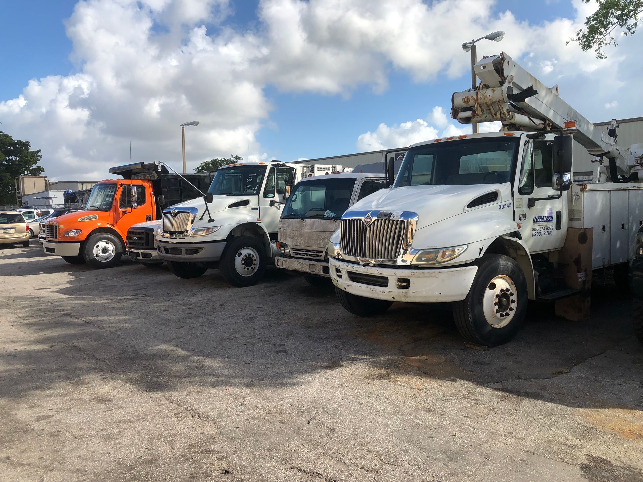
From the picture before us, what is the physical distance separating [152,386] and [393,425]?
2421 millimetres

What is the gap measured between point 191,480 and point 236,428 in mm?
739

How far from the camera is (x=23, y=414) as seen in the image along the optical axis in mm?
4281

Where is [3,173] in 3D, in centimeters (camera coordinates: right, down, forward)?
(-4176, -882, 6494)

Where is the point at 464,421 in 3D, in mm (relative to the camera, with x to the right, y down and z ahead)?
(1151, 1456, 3984)

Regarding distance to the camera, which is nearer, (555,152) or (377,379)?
(377,379)

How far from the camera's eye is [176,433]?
3.84 meters

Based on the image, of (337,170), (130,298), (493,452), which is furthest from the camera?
(337,170)

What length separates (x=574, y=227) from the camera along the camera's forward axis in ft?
22.4

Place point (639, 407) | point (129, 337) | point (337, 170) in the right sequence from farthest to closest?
point (337, 170), point (129, 337), point (639, 407)

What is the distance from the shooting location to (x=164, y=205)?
14125 mm

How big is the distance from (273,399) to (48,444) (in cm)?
179

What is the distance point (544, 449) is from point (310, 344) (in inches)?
124

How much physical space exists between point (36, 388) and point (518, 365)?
492 cm

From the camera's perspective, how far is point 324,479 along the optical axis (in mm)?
3172

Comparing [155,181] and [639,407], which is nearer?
[639,407]

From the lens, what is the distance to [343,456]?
11.3 ft

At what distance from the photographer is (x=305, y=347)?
6.04 metres

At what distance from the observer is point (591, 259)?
6668 millimetres

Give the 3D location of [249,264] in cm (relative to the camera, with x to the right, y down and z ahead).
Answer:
(-150, 50, 1025)

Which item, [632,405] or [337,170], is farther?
[337,170]

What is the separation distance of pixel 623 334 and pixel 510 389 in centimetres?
272

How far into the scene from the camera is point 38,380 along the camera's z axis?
5121 mm
